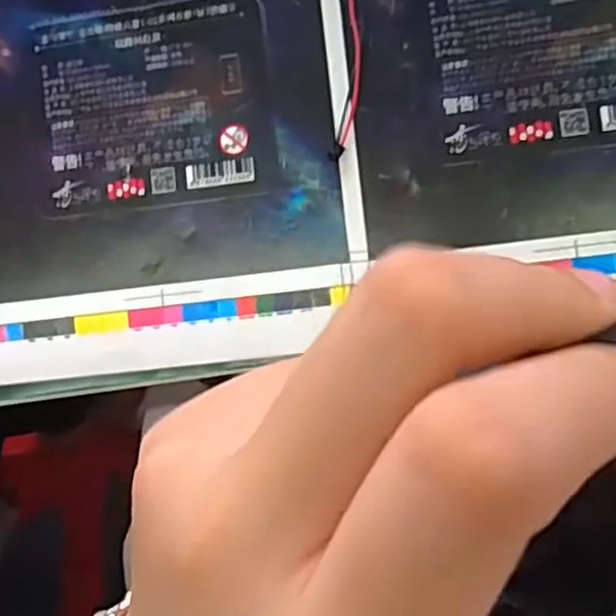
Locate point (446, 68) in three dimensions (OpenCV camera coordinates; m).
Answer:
(0.042, -0.074, 0.215)

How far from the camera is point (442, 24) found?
0.216 metres

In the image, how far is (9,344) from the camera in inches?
8.97

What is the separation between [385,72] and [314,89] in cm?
2.2

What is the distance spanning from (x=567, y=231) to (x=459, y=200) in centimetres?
3.3

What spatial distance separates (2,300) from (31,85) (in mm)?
72

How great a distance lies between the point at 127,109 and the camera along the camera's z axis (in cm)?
22.5

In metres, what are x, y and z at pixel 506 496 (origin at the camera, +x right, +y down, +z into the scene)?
(0.019, 0.018, 0.069)

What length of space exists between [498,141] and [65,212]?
0.140 meters

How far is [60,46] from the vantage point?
228mm

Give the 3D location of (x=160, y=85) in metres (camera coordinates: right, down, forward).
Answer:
(-0.048, -0.073, 0.225)

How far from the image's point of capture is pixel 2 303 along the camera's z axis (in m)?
0.229

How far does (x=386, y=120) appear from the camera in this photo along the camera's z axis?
0.711 ft

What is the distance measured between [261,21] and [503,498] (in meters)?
0.192

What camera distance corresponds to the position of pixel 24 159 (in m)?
0.229

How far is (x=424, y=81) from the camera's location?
21.6 centimetres

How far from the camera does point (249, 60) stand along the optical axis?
22.2cm

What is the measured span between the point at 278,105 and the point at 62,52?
0.247ft
